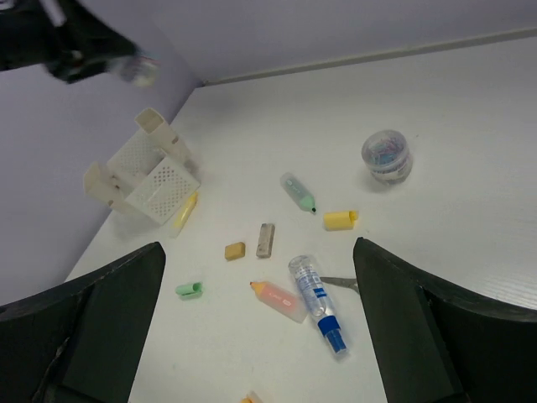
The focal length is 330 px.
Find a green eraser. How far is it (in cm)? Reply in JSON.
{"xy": [193, 290], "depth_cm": 52.5}
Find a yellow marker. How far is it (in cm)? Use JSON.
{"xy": [341, 220], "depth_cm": 45.0}
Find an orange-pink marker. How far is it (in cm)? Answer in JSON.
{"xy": [286, 302], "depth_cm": 43.7}
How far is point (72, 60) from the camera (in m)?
0.398
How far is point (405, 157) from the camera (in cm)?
42.1
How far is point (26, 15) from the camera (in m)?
0.370
